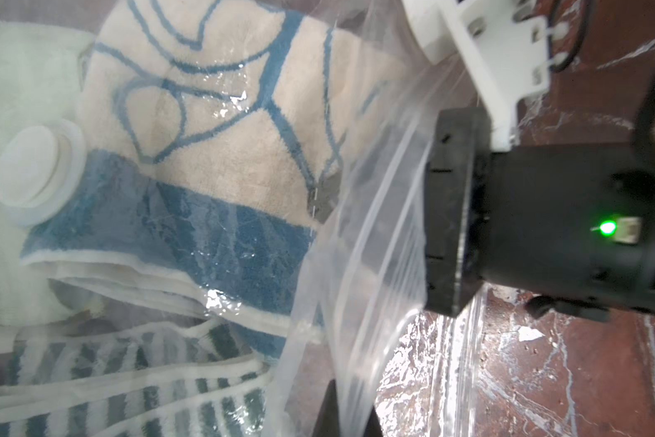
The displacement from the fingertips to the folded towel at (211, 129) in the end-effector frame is 8 centimetres to the left, 7 centimetres up and 10 centimetres forward.
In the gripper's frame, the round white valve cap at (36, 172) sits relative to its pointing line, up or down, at 5 centimetres up.
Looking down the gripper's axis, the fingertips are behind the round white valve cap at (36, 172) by 8 centimetres.
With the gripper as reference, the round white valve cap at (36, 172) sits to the left.
